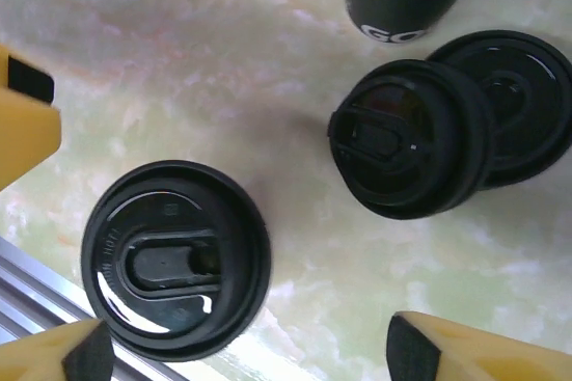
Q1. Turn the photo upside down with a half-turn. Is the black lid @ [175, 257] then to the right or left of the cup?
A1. right

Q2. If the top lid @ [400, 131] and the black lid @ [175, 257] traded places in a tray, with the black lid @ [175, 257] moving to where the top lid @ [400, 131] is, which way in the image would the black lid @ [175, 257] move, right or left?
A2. right

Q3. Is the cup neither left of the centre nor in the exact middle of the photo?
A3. yes

